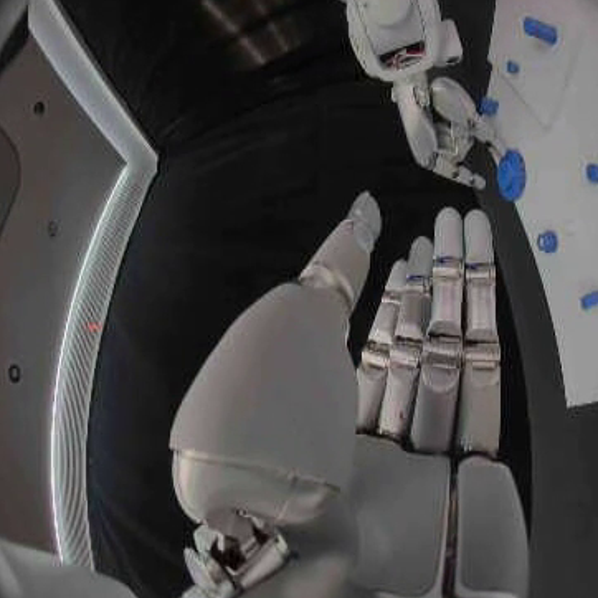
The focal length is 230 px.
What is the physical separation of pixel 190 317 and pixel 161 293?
0.839ft

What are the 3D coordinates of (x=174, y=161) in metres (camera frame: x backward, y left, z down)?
(-1.405, 0.920, -0.787)

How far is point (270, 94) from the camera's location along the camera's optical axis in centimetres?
131.1

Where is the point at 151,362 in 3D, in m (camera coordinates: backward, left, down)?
(-0.844, 0.633, 0.209)

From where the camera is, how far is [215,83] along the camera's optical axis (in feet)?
4.08

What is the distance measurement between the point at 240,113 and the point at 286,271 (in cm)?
116.8

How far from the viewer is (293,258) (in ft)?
2.58

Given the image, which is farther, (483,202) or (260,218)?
(260,218)

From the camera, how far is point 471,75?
0.24m

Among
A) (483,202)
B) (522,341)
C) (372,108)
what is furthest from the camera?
(372,108)

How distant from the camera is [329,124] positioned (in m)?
0.99

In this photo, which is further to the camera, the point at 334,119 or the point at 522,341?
the point at 334,119

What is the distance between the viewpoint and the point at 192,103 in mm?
1303

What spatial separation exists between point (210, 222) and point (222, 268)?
25.3cm

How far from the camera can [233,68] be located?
1171mm

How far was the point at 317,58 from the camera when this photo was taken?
3.762 feet

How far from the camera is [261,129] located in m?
1.17

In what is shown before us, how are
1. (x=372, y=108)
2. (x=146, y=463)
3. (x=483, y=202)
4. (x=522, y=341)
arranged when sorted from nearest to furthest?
(x=522, y=341), (x=483, y=202), (x=146, y=463), (x=372, y=108)

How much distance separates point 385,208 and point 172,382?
3.071ft

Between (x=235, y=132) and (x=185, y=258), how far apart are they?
2.410 feet

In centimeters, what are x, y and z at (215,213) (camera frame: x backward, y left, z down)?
(-101.7, 40.1, -32.0)

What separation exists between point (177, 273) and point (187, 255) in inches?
3.15
